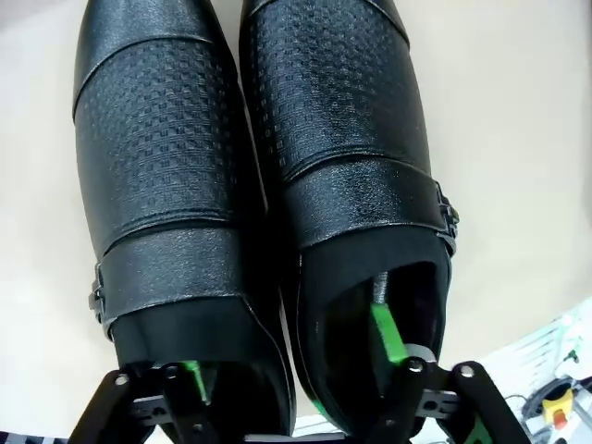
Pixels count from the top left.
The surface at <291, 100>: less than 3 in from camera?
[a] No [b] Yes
a
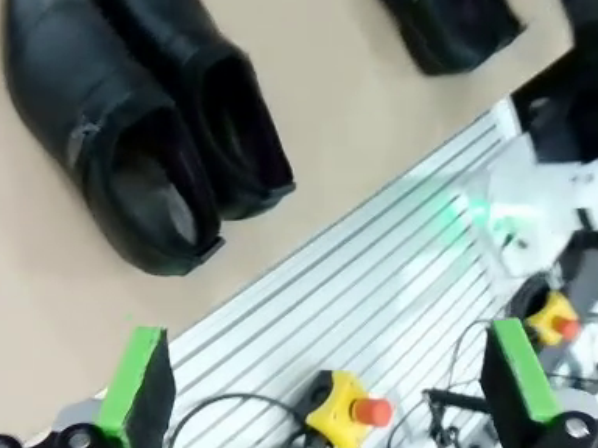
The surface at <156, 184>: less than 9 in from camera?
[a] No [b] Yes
a
